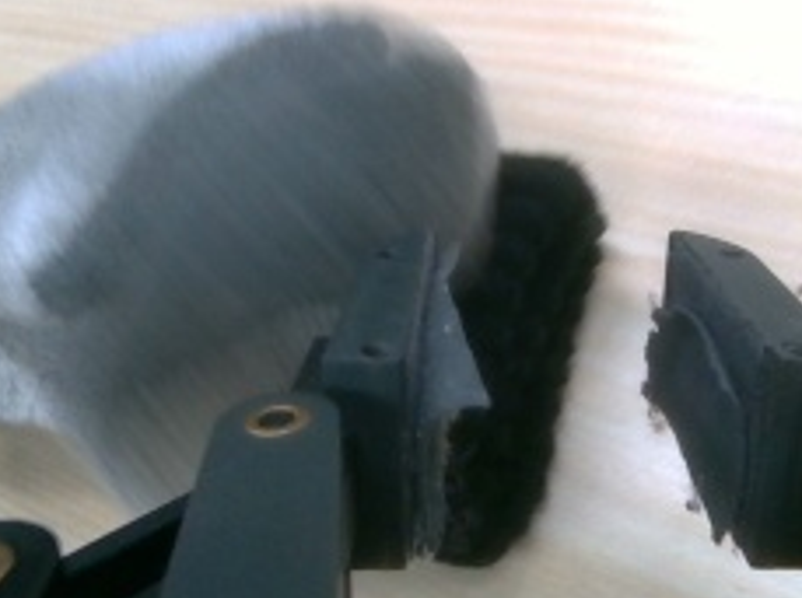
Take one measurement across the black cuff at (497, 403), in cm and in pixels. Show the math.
True size ~ 10.6 cm
Endpoints: (457, 564), (559, 157)
Apparent size = sqrt((559 - 457)**2 + (564 - 157)**2) = 420 px
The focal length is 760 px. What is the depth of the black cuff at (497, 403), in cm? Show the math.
Depth = focal length * true size / apparent size = 760 * 10.6 / 420 = 19.2 cm
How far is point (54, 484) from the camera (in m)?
0.204
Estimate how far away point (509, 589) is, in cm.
16.3
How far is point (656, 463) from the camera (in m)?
0.167
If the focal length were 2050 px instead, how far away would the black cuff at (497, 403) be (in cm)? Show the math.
Depth = focal length * true size / apparent size = 2050 * 10.6 / 420 = 51.7 cm
